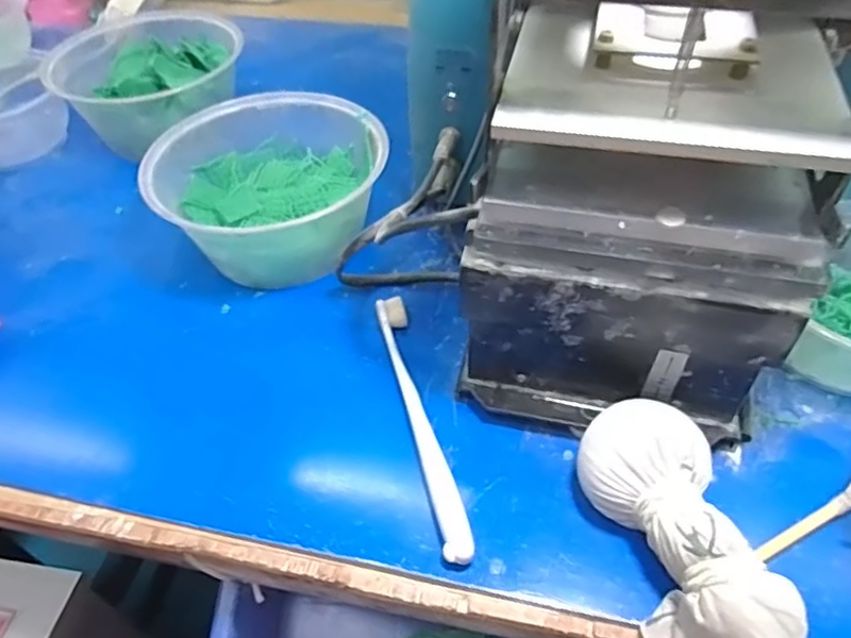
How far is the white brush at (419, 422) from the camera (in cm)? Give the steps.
Edges: (390, 299), (462, 565)
Physical span across the view ≈ 16.3 cm
Apparent span = √((462 - 390)² + (565 - 299)²) = 276 px
Focal length ≈ 630 px
Distance = focal length · physical span / apparent span = 630 · 16.3 / 276 = 37.2 cm
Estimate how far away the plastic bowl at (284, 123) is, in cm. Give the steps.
Edges: (137, 173), (382, 173)
Physical span across the view ≈ 18.5 cm
Apparent span = 382 - 137 = 245 px
Distance = focal length · physical span / apparent span = 630 · 18.5 / 245 = 47.6 cm
